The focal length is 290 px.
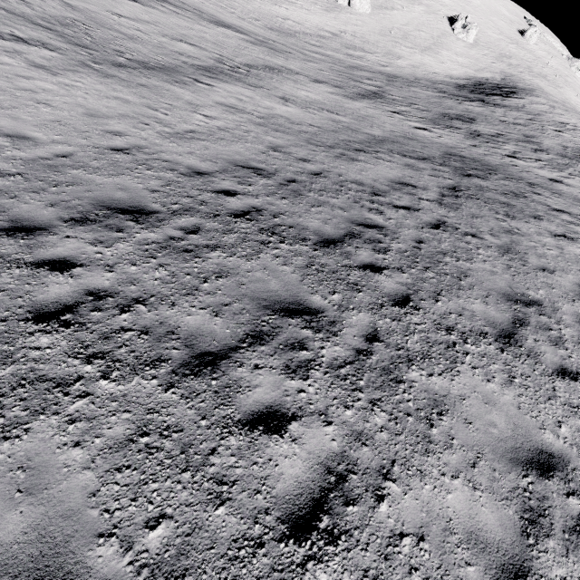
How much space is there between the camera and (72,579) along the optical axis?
2.36 m

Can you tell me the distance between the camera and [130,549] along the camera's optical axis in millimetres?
2547

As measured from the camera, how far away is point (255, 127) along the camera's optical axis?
11672mm

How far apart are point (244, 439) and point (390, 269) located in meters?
4.78

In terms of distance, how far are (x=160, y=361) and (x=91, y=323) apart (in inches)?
45.3

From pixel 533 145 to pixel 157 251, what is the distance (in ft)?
89.1

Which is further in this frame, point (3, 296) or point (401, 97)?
point (401, 97)

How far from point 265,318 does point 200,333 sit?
1.06 meters

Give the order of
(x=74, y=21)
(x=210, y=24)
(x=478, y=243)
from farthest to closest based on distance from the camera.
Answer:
(x=210, y=24) → (x=74, y=21) → (x=478, y=243)

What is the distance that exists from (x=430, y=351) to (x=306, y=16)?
6371cm

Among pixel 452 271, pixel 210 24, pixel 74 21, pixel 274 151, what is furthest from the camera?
pixel 210 24

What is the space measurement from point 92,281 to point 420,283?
629cm

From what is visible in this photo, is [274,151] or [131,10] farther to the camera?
[131,10]

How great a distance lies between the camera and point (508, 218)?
10.4 metres

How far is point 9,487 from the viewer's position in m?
2.66

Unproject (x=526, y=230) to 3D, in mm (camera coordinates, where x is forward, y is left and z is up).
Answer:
(10039, -8204, 2055)

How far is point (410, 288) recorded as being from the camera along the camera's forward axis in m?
6.21

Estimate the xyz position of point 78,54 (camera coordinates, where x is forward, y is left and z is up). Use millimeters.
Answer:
(11758, 8580, 9535)

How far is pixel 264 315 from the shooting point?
479 centimetres

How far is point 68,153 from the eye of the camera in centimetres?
713

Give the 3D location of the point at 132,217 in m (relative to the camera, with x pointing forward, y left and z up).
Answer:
(5.91, 3.21, 1.49)

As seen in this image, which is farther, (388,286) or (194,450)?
(388,286)

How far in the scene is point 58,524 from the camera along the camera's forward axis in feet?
8.40
